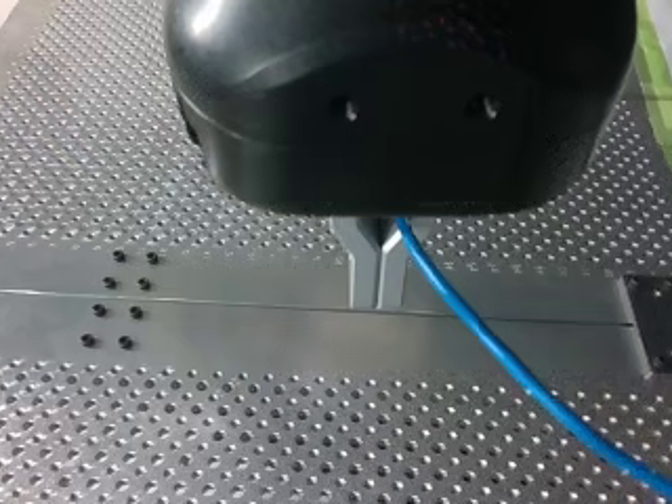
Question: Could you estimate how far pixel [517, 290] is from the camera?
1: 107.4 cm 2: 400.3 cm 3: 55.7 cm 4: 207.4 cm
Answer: 3

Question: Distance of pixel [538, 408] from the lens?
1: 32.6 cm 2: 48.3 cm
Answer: 2

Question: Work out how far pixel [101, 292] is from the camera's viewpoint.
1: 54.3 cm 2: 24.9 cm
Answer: 1

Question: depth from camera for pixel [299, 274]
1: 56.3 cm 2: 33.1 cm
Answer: 1

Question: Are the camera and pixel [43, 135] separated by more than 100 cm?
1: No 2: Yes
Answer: 1

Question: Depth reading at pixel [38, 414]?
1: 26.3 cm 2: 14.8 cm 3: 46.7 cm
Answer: 3

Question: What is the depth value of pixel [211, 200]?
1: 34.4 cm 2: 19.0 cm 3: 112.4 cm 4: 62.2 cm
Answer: 4

